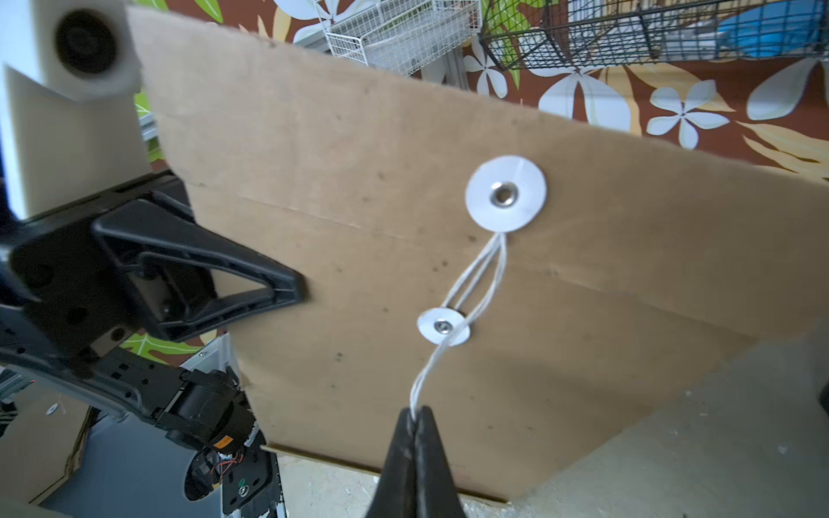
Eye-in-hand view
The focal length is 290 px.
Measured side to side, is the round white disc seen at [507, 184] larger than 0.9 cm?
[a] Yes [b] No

a

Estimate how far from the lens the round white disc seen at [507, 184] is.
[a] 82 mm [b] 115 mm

a

